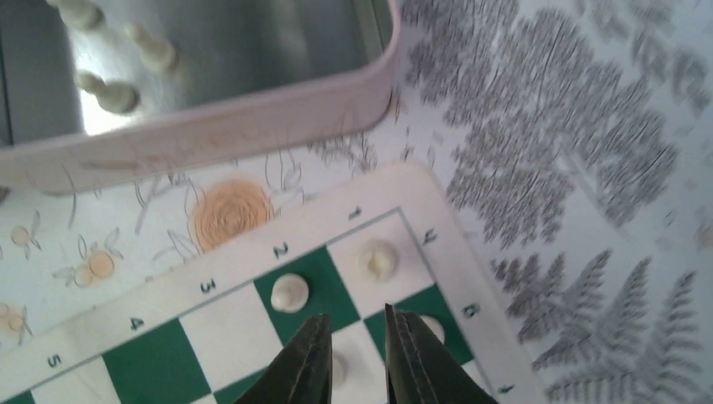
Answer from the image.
the point at x=455, y=165 range from camera ... 168 millimeters
measured distance the point at x=518, y=180 to the point at x=578, y=93 ... 52 millimeters
the point at x=443, y=190 camera depth ... 167 millimeters
